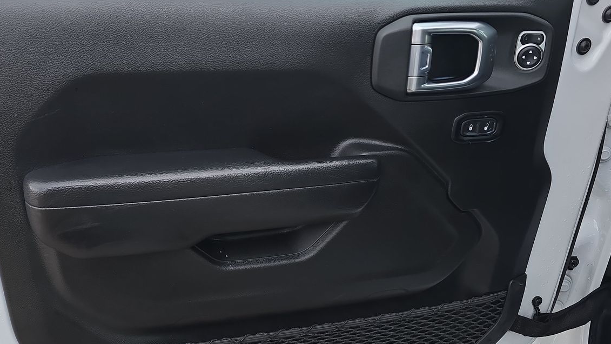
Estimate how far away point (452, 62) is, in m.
0.70
